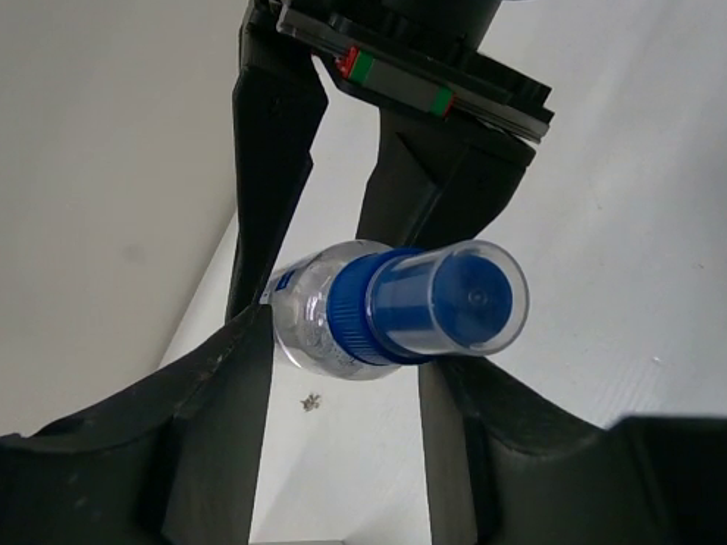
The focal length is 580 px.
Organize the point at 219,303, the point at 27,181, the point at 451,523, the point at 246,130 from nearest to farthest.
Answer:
the point at 451,523, the point at 246,130, the point at 27,181, the point at 219,303

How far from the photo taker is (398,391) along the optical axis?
41.0 cm

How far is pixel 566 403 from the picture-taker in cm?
32.4

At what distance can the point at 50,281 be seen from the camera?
572mm

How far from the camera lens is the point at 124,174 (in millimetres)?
575

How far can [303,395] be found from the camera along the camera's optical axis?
0.480 m

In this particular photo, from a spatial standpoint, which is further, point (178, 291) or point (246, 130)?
point (178, 291)

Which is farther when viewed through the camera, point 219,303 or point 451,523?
point 219,303

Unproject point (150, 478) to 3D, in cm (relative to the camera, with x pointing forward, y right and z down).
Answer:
(6.4, -2.4, 2.3)

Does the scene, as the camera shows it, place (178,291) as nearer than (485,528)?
No

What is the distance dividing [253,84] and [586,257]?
25.9cm

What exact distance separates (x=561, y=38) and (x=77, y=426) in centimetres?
41.3

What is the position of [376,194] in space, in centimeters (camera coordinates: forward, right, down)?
(19.3, 0.5, -2.6)

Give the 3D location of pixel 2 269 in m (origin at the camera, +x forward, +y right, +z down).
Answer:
(0.542, -0.343, -0.003)

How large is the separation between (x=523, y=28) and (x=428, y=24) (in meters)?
0.309

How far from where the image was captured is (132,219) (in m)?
0.598

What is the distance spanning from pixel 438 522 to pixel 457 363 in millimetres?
29

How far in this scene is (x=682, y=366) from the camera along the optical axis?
287mm

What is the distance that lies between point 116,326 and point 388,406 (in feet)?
1.192

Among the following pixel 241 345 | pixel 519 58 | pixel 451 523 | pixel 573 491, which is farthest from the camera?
pixel 519 58

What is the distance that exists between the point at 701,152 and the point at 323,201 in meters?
0.318

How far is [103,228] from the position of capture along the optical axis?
58.3cm

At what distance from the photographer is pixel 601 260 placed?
1.089 feet
